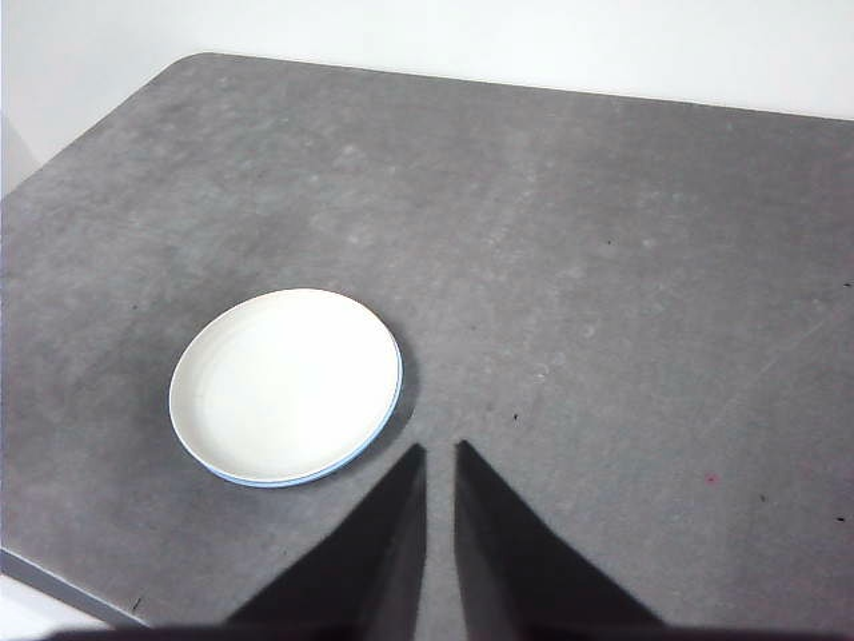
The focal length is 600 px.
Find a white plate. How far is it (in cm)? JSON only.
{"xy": [286, 386], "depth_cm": 55.6}
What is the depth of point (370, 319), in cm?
57.2
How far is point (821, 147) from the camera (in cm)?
70.6
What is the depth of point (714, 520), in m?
0.45
